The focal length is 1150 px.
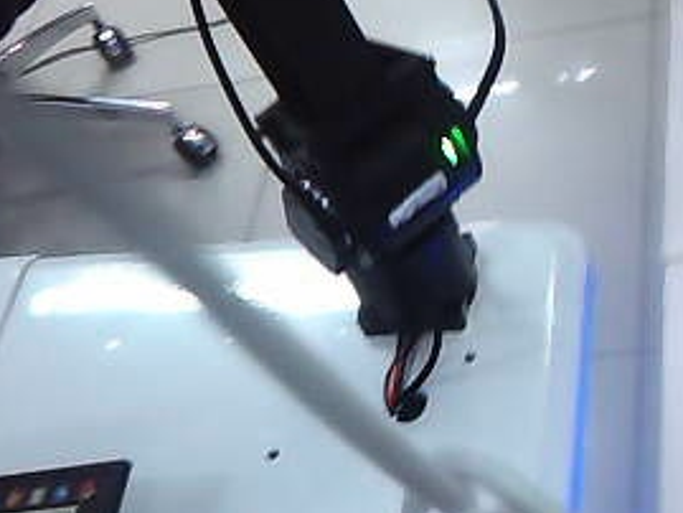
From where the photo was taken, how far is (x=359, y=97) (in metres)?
0.468

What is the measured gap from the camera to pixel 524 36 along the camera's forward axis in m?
1.847

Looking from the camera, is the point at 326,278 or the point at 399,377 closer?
the point at 399,377

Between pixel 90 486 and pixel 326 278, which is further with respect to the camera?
pixel 326 278

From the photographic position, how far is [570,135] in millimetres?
1679

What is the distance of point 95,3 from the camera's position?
232.3 centimetres

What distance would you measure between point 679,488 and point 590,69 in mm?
1362

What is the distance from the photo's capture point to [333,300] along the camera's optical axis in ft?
1.980

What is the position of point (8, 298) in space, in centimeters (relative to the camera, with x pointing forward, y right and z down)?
(69.0, -18.9, 2.5)

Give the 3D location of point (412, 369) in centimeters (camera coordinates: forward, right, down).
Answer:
(55.5, 3.4, 5.4)

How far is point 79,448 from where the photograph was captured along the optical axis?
0.600m

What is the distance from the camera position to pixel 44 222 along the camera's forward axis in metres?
1.972

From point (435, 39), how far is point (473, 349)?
143.7cm

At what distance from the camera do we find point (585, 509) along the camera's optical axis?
0.489m

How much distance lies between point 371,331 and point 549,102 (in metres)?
1.232

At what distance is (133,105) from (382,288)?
1.589 meters

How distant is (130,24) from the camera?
7.340 ft

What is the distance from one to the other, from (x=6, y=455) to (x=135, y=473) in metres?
0.081

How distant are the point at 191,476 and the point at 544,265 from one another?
0.200 m

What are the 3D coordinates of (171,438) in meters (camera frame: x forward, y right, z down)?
(0.583, -0.084, 0.091)
